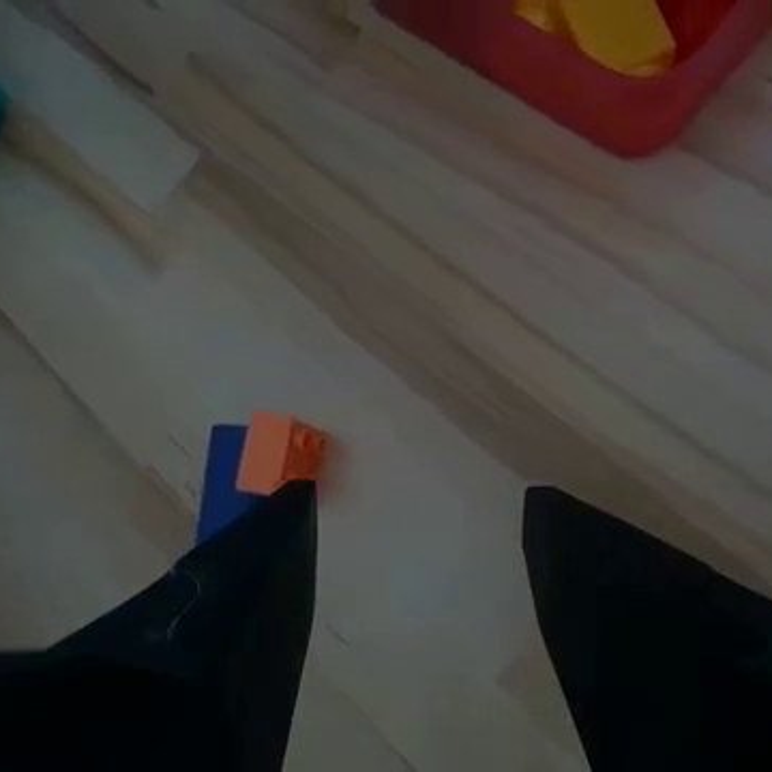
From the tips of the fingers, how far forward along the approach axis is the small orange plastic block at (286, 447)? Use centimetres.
15.3
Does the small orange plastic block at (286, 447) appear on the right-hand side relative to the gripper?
No.
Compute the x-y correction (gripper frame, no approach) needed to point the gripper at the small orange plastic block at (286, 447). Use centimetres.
left by 4.0, down by 6.1
